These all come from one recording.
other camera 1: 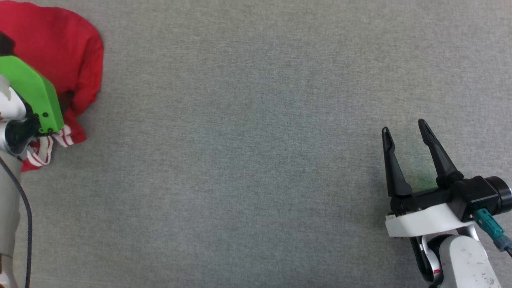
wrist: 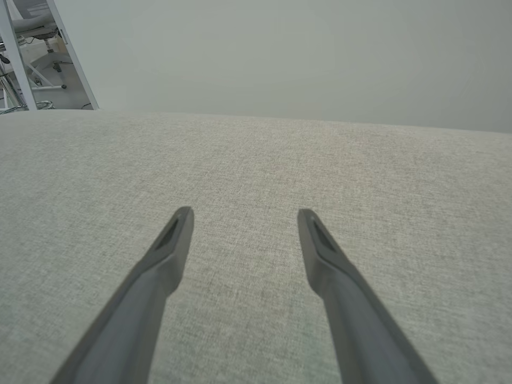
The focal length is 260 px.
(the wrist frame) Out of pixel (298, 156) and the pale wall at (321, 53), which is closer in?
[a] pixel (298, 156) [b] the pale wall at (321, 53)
a

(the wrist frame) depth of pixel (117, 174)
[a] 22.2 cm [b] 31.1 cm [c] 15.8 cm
a

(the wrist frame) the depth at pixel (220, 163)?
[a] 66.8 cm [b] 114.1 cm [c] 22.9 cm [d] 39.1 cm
c

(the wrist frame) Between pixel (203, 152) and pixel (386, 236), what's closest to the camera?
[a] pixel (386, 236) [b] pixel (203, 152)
a

